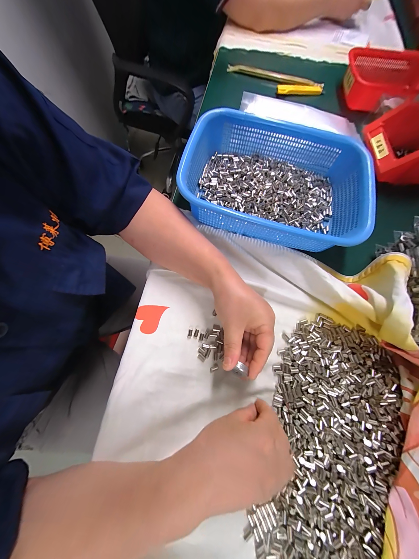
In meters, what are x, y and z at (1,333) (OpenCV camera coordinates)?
(-0.195, 0.051, 0.173)

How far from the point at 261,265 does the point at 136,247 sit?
196 millimetres

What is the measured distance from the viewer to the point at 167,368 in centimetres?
25.4

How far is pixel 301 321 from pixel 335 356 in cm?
6.2

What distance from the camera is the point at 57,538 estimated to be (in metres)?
0.15

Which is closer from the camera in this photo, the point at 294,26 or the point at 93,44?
the point at 294,26

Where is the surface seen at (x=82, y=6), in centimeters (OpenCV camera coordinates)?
(-51.1, -109.8, 74.5)

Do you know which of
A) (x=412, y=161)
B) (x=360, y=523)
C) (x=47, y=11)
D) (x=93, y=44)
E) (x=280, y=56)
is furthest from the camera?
(x=93, y=44)

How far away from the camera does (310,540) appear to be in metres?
0.20

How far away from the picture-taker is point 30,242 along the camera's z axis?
0.17 m

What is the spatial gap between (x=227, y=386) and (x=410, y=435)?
0.20 meters

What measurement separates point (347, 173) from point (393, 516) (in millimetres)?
459

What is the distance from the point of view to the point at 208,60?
61.4 cm

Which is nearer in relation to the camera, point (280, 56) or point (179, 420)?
point (179, 420)

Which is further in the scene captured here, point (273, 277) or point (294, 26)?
point (294, 26)

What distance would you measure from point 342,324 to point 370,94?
1.746 ft

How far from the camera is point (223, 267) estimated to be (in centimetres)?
23.4

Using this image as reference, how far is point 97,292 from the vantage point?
224 millimetres

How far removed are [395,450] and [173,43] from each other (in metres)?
1.19

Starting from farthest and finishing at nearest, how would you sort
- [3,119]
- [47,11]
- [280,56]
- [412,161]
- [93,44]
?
[93,44], [47,11], [280,56], [412,161], [3,119]

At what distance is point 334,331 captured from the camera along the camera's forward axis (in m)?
0.28

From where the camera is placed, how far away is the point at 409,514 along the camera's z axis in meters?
0.19

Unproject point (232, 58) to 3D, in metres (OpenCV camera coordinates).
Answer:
(0.064, -0.607, 0.508)
